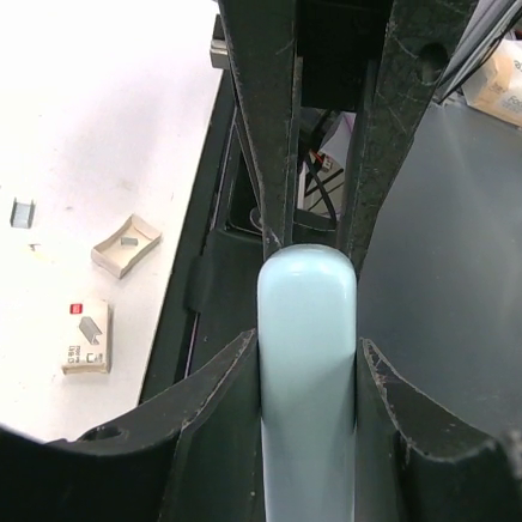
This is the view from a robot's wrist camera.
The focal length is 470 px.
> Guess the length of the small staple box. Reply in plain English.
It's about 5.3 cm long.
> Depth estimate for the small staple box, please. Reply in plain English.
That's 34.1 cm.
